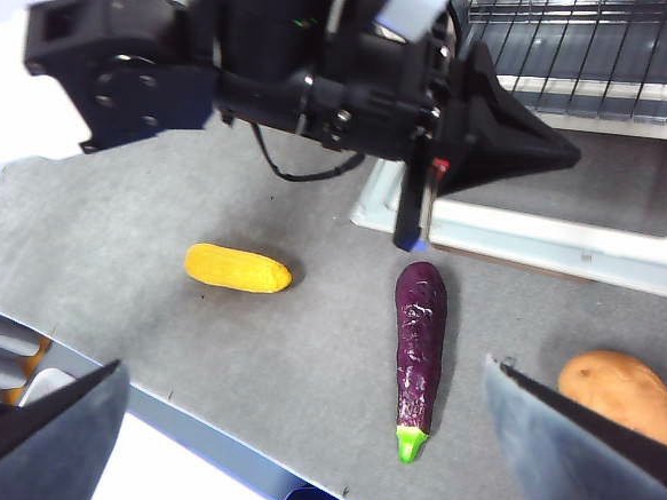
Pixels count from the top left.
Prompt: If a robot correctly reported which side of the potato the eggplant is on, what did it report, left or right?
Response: left

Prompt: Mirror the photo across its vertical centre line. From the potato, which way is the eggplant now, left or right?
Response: right

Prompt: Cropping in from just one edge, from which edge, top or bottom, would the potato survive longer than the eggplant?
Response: top

